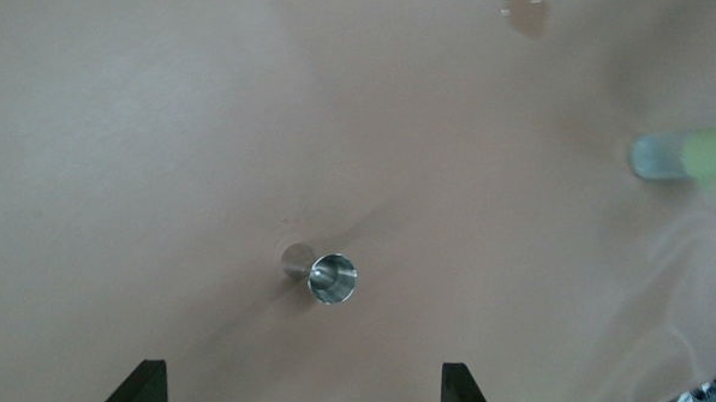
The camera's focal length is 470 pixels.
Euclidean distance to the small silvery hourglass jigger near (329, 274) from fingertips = 286 mm
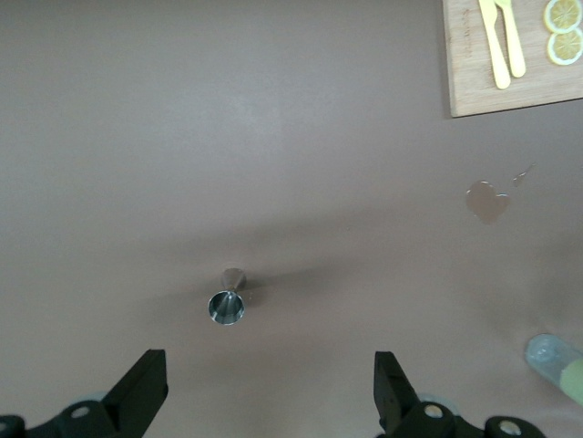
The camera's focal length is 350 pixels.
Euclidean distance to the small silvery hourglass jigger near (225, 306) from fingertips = 353 mm
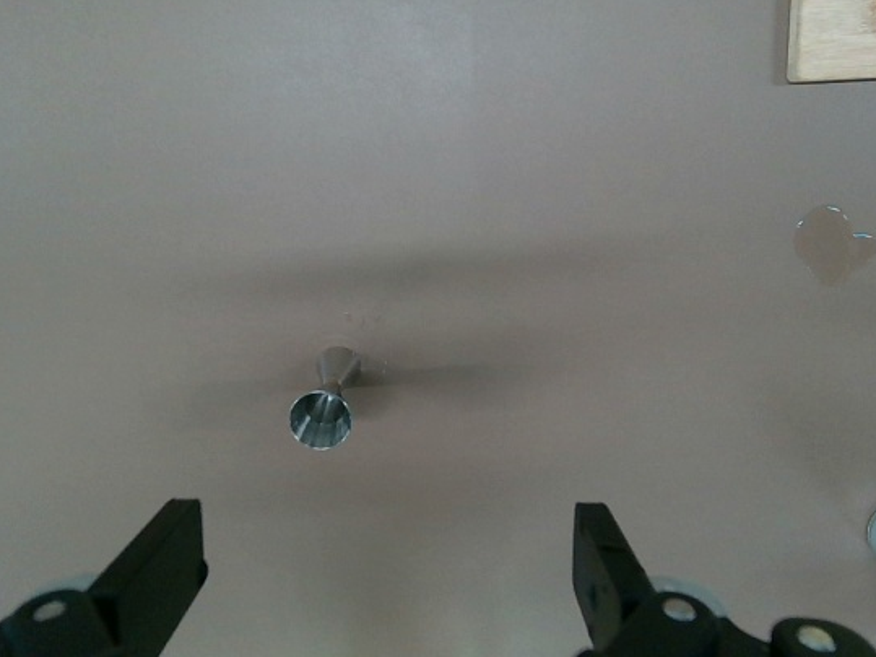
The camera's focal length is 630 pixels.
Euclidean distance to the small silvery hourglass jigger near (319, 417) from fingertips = 339 mm
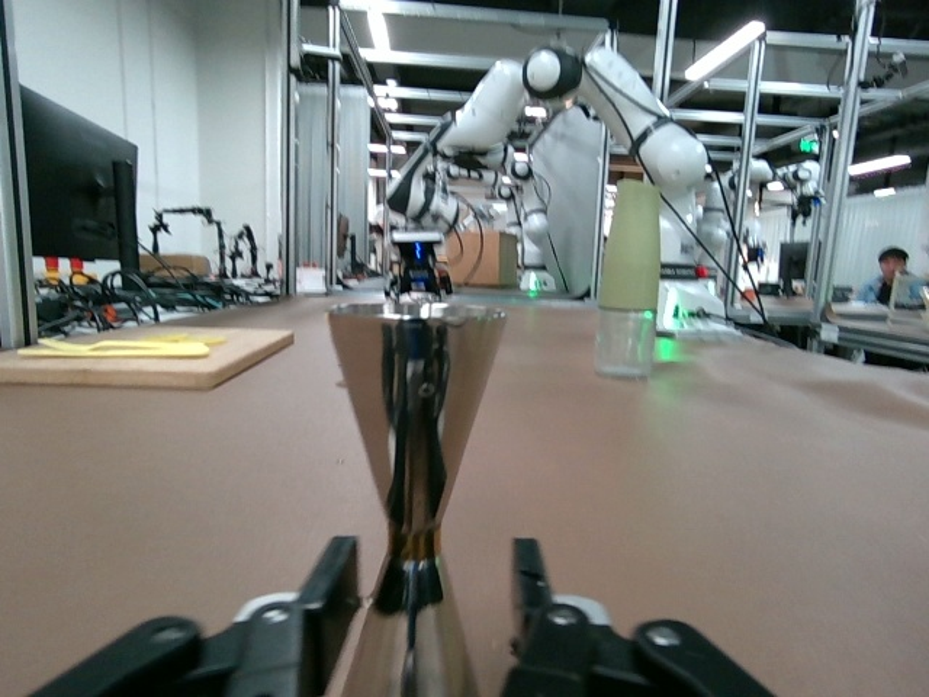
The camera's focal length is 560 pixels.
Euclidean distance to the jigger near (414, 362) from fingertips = 80 mm
